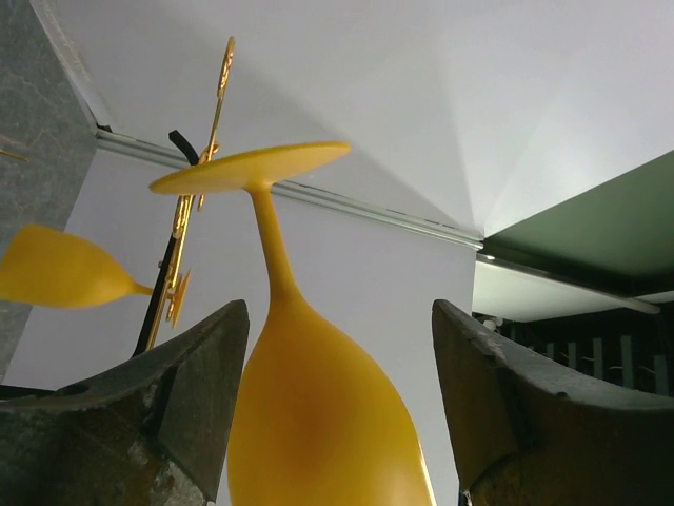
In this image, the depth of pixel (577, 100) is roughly 57 cm.
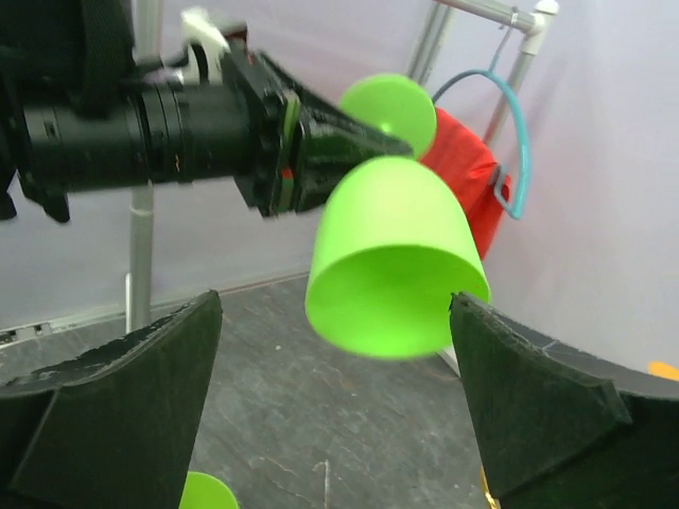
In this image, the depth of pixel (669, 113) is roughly 52 cm.
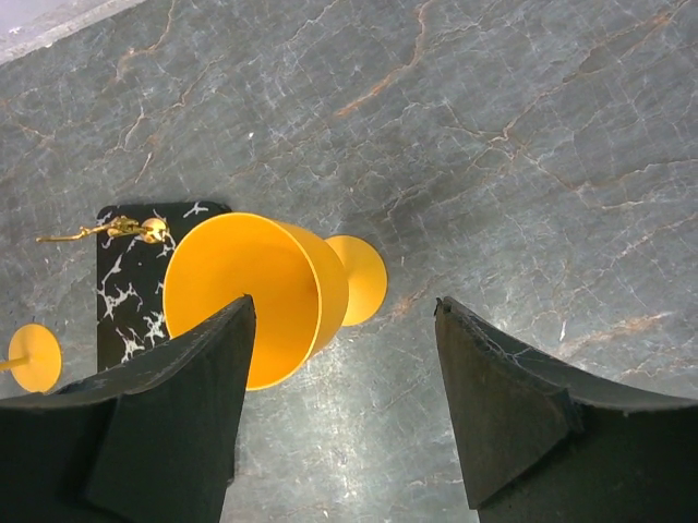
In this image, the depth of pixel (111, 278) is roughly 40 cm.
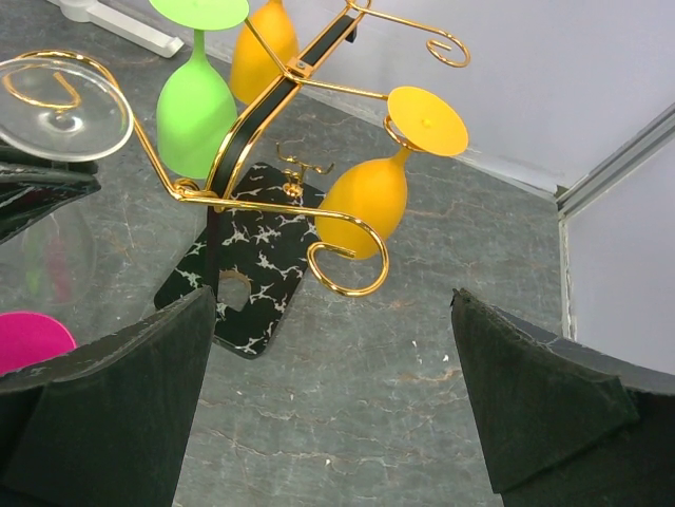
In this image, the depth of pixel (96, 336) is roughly 45 cm.
